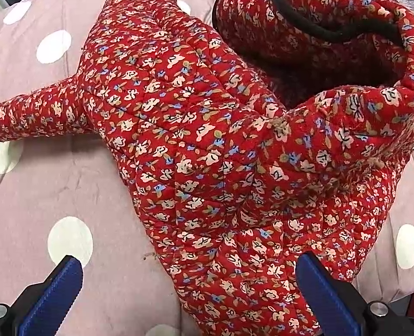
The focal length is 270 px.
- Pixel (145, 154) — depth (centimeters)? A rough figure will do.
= 22
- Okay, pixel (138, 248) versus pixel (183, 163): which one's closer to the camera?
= pixel (183, 163)
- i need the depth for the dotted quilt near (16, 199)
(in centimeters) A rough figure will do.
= 31
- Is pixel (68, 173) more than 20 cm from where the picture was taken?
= Yes.
